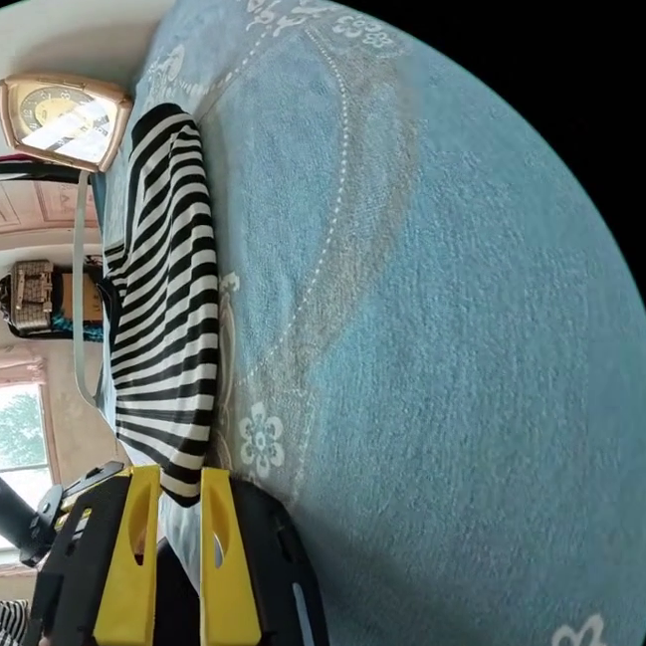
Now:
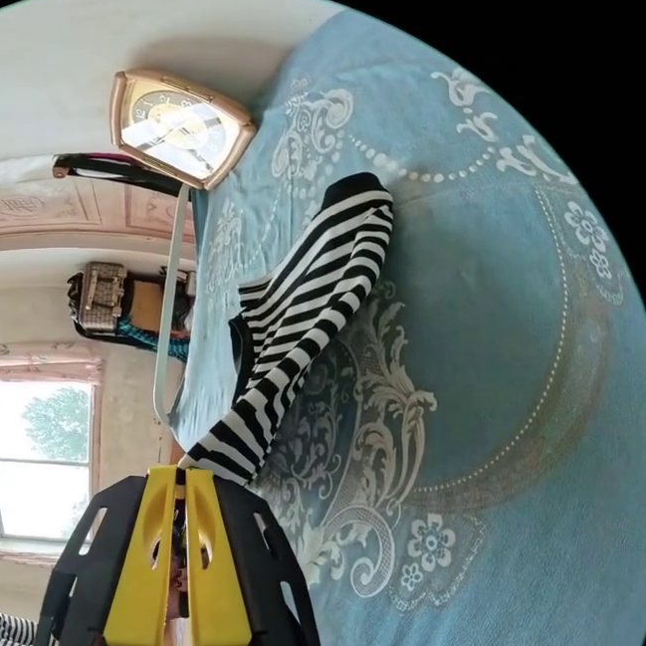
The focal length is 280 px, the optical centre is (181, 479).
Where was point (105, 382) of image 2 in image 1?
[49, 380]
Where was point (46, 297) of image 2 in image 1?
out of view
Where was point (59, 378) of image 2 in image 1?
[3, 384]
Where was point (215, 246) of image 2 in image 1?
[111, 222]
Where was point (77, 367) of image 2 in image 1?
[19, 370]
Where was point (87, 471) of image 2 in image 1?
[48, 472]
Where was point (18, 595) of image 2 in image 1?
hidden
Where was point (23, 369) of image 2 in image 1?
out of view
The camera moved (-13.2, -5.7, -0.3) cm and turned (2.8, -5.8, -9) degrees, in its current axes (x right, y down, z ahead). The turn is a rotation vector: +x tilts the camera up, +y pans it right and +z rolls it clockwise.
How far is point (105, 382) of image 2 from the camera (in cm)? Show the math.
Match in image 1: (49, 380)
Lens distortion: too large to triangulate
Depth ≈ 319.8 cm
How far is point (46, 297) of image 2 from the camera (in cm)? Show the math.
Match in image 1: out of view, so can't triangulate
Depth ≈ 258.8 cm
